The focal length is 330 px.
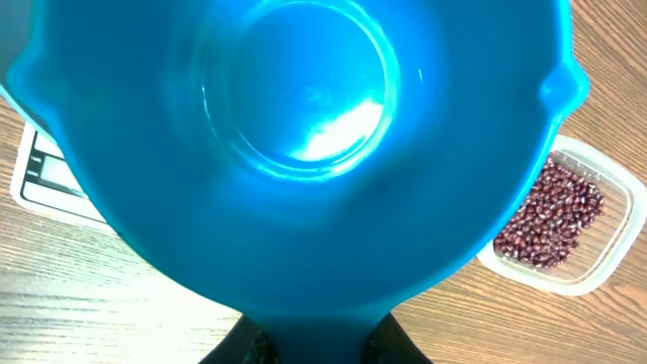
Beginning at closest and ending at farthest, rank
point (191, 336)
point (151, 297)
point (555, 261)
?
point (151, 297), point (191, 336), point (555, 261)

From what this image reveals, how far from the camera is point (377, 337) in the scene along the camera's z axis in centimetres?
6.5

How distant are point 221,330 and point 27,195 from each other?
181 millimetres

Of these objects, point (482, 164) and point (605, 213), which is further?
point (605, 213)

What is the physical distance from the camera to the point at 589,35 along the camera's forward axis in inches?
11.89

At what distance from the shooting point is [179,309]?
280 millimetres

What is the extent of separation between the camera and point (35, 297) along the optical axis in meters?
0.247

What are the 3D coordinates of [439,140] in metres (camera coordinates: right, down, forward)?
(0.027, -0.010, 0.078)

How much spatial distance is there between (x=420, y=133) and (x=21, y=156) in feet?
0.797

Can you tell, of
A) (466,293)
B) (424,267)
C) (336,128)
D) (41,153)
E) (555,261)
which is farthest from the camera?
(466,293)

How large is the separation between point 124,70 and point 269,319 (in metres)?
0.059

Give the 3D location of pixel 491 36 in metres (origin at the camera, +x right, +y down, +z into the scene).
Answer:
(0.034, -0.030, 0.067)

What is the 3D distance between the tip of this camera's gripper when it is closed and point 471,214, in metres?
0.051

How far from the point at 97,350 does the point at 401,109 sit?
32.1 cm

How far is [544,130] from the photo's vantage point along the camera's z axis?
5.8 centimetres

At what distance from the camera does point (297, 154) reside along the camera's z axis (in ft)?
0.324

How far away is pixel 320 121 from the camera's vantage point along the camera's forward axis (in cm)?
9.9

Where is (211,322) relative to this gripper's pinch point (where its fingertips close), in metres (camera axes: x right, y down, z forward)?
(-0.100, 0.091, 0.196)

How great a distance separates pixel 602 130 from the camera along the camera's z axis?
0.341 metres

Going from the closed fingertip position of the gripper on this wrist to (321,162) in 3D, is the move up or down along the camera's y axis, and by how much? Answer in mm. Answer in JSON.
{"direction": "up", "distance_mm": 40}

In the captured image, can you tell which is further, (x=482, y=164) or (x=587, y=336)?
(x=587, y=336)

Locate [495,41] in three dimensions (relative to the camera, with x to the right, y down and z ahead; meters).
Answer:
(0.035, -0.028, 0.066)

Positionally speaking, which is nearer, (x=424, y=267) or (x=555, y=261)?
(x=424, y=267)

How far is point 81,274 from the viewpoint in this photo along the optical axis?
0.250 metres

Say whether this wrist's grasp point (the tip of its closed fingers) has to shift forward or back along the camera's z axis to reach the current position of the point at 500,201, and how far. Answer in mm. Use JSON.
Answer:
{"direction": "back", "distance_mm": 36}
